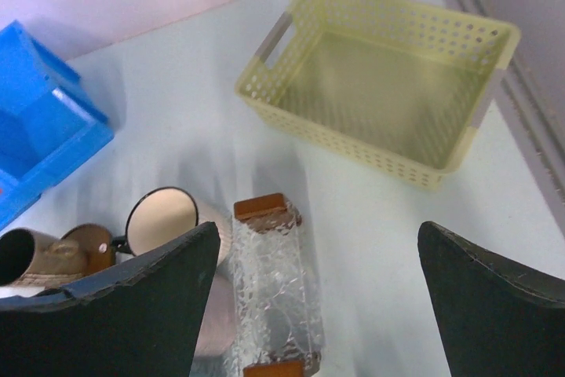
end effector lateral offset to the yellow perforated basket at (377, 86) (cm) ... 8.4 right
